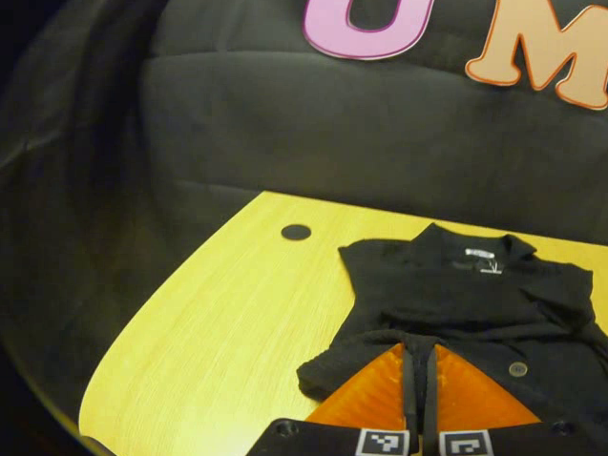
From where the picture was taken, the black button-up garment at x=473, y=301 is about 12.1 inches away.
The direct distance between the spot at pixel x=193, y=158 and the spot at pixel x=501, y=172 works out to 27.9 inches.
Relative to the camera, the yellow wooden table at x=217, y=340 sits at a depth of 12.4 inches.
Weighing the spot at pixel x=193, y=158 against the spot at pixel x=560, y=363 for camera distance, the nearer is the spot at pixel x=560, y=363.
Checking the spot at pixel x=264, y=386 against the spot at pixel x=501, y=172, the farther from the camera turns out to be the spot at pixel x=501, y=172.
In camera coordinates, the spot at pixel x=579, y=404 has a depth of 6.0 inches.
